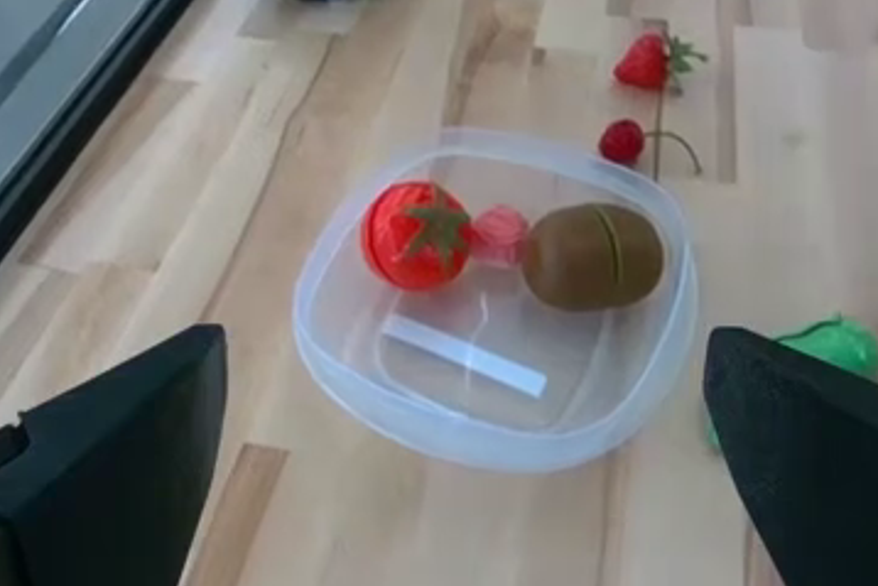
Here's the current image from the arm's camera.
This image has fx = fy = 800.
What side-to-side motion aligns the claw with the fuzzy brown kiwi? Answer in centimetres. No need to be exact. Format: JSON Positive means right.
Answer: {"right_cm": 8}
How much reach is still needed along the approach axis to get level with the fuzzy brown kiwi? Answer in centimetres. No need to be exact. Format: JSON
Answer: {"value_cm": 24}
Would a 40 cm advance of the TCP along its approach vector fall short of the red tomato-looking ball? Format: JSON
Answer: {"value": false}
